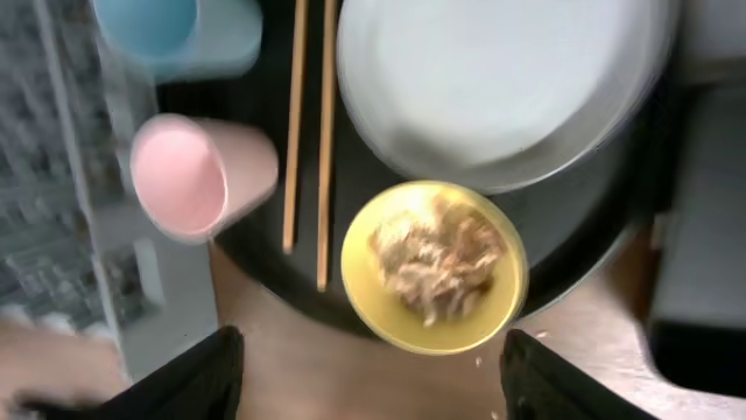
Input: Express, in the camera's frame, the shift needed to bring the pink cup located at (203,162) to the location of the yellow bowl located at (449,337): left/right, up/down, forward/back. Give it in mm. Positive means right and down and forward.
Output: [166, 117, -7]
Input: So the gripper opens to 280 millimetres. Is the yellow bowl located at (449,337) narrow enough for it?
Output: yes
